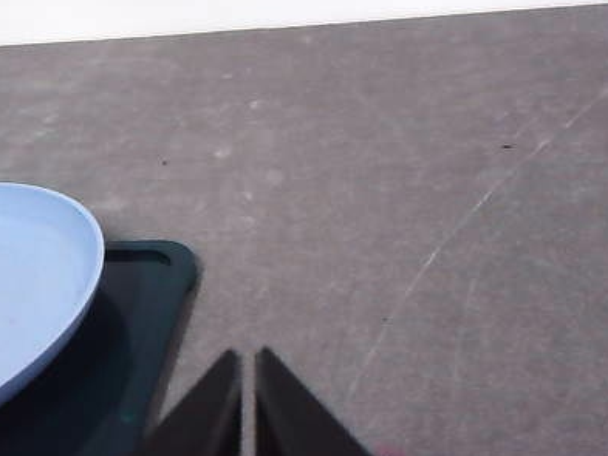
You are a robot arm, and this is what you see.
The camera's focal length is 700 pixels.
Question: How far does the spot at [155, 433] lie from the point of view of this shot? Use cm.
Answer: 9.1 centimeters

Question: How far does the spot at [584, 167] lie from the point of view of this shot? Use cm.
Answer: 43.2 centimeters

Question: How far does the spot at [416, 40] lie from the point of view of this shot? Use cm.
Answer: 63.7 centimeters

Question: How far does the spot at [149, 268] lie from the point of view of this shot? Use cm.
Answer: 36.1 centimeters

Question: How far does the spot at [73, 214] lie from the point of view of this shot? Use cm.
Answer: 35.7 centimeters

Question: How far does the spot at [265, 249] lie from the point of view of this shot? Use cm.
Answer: 37.6 centimeters

